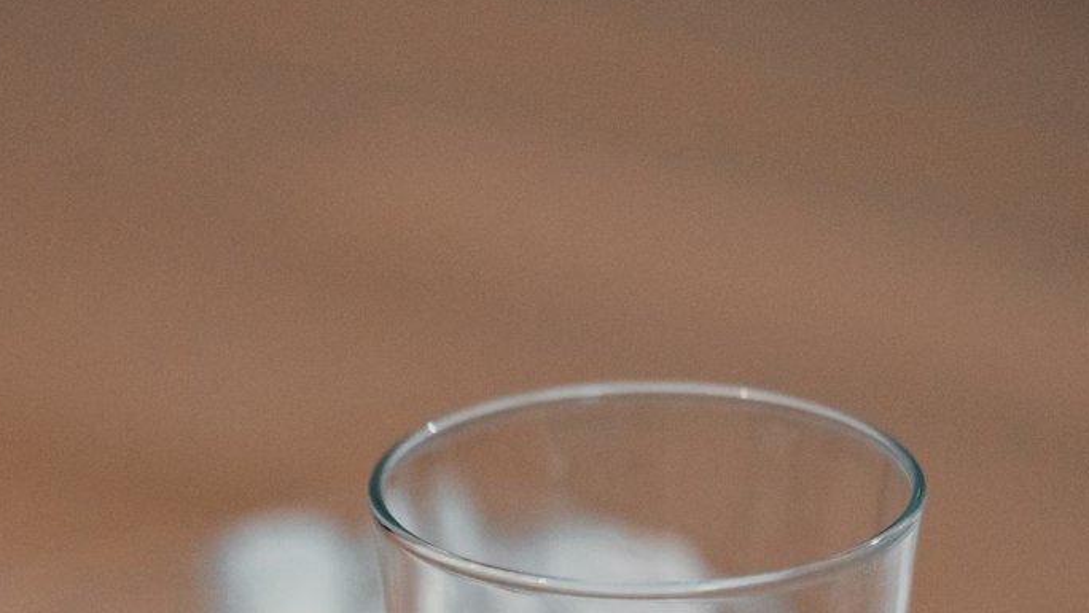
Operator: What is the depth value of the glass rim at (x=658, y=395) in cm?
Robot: about 58.6 centimeters
